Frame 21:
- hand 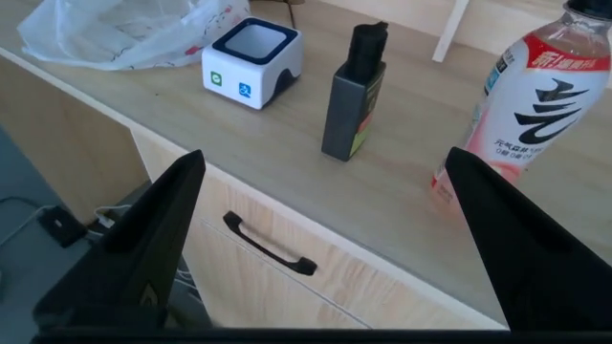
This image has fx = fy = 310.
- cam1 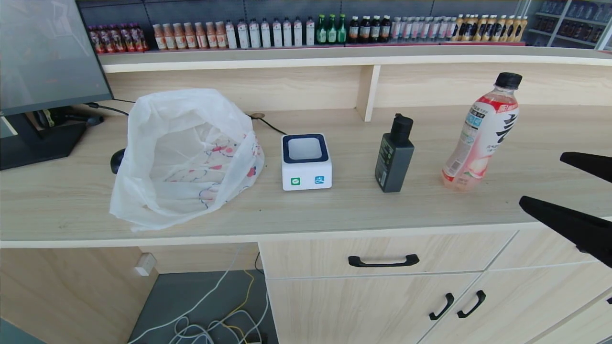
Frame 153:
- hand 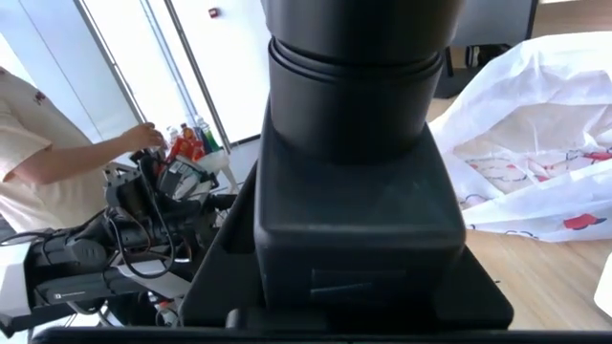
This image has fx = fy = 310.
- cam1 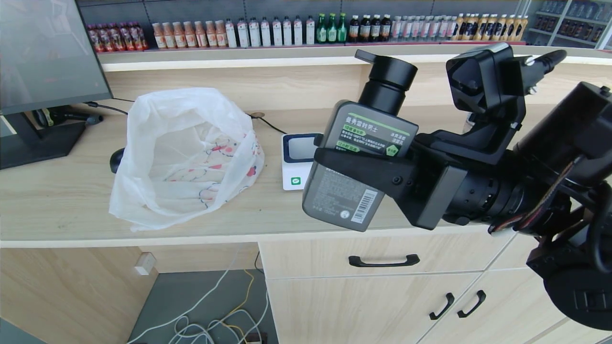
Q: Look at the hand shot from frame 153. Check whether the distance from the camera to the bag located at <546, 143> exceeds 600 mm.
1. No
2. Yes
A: 1
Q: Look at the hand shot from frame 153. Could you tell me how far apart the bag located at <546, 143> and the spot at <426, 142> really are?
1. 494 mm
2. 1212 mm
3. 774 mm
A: 1
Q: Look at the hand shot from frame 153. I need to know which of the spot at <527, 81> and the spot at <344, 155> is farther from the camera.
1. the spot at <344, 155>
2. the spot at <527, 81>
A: 2
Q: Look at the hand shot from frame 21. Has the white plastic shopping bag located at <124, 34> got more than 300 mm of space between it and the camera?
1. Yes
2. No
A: 1
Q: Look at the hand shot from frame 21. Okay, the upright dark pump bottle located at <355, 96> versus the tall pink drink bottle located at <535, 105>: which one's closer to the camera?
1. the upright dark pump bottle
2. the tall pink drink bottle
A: 2
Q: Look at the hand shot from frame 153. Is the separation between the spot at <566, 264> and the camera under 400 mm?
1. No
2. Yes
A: 2
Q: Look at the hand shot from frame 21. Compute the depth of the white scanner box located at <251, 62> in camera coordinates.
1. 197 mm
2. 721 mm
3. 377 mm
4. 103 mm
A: 3
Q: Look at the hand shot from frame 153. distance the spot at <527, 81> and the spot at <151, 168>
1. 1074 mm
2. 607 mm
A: 2
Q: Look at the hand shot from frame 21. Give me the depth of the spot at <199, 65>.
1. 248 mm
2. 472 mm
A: 2
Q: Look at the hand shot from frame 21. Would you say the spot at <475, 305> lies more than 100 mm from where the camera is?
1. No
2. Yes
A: 2
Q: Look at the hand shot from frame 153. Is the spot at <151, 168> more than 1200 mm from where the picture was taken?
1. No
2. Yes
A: 1
